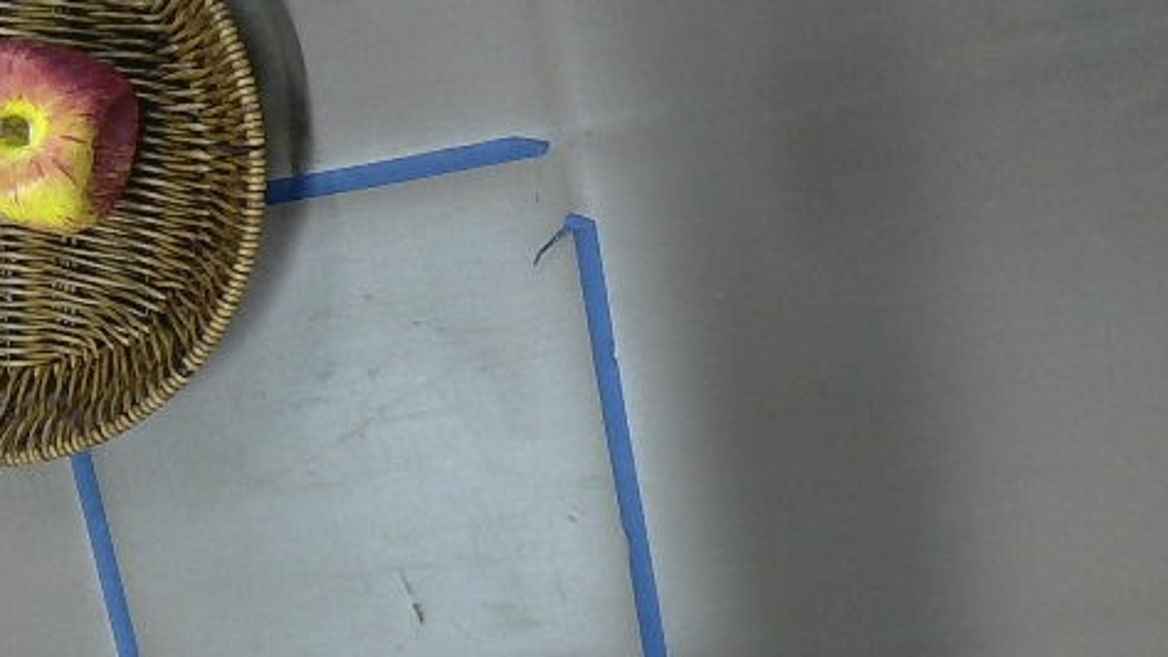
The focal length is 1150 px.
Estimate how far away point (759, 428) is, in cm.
48.6
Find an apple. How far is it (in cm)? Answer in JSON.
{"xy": [38, 119], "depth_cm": 41.6}
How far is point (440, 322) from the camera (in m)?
0.486
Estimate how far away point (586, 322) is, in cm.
48.2
